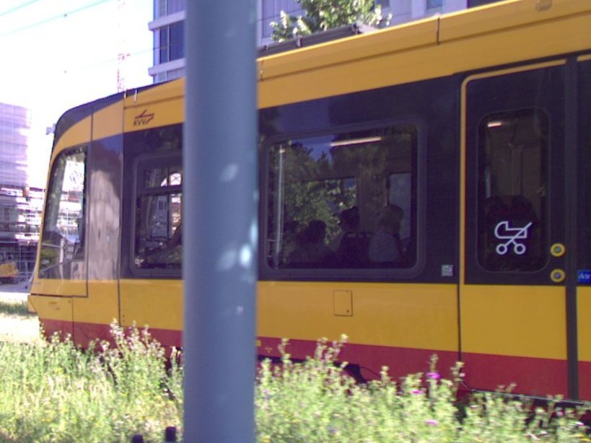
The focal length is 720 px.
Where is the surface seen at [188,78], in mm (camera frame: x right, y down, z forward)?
(-461, -597, 3081)

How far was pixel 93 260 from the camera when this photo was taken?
829 cm

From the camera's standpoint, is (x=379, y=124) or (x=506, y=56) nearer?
(x=506, y=56)

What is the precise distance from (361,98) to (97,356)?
3.87 metres

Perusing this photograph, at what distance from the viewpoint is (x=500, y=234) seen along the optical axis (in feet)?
18.8

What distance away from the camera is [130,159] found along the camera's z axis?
7.78 metres

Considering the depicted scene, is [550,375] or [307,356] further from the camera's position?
[307,356]

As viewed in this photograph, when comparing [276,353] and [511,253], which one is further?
[276,353]

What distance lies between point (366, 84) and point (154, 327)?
3.17m

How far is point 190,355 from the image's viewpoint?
7.14m

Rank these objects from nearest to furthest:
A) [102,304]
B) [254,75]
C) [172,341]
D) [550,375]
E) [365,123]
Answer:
[254,75]
[550,375]
[365,123]
[172,341]
[102,304]

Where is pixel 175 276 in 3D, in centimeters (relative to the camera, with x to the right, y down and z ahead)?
(-123, 55, 731)

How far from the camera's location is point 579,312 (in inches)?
213

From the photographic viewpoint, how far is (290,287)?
659 centimetres

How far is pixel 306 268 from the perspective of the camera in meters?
6.51

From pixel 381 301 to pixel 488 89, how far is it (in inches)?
70.7

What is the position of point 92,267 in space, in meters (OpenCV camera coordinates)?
(-2.30, 0.50, 7.91)

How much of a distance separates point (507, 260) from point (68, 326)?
16.2 ft

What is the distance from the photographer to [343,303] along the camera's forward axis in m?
6.33

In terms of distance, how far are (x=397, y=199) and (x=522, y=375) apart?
71.1 inches

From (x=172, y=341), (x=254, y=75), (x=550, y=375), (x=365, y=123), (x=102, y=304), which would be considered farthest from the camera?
(x=102, y=304)

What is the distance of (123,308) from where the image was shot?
7661mm

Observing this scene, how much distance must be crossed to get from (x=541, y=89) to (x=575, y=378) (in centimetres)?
201
